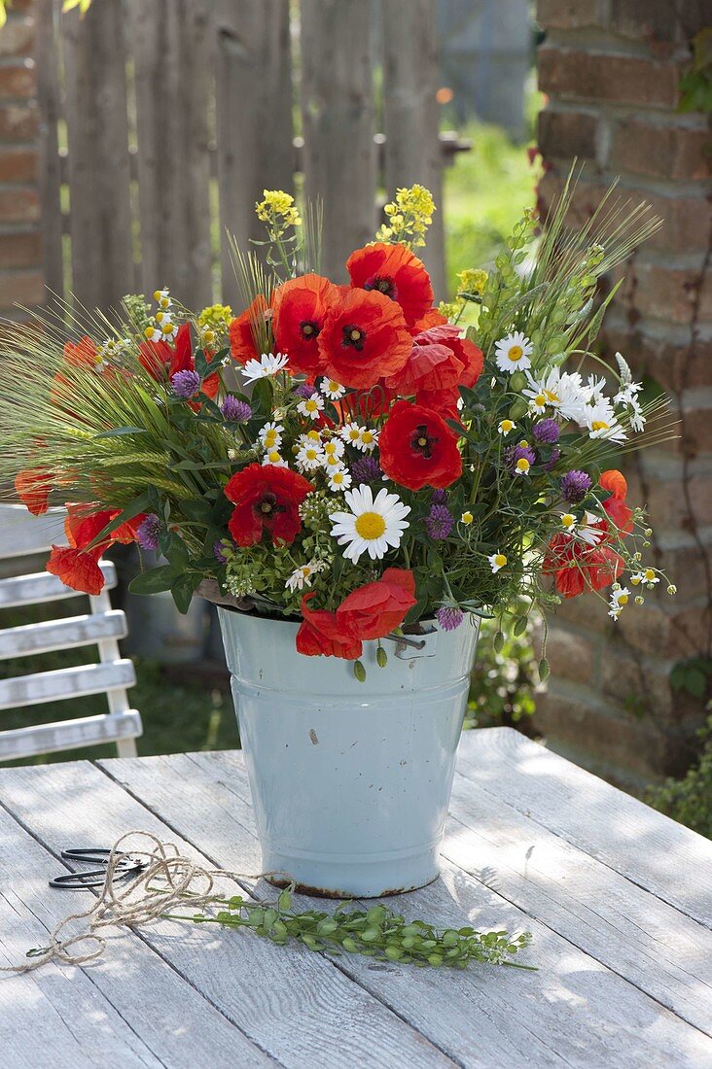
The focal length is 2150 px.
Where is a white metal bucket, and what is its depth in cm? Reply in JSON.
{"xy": [349, 754], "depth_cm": 193.9}
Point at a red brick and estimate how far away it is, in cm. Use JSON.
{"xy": [608, 77], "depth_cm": 300.3}
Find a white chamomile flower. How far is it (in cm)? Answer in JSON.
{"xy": [370, 523], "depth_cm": 180.9}
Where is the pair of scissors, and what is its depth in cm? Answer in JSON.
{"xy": [95, 874], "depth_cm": 203.6}
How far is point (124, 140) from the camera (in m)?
4.086
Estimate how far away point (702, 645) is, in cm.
309.2
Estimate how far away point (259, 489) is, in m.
1.832
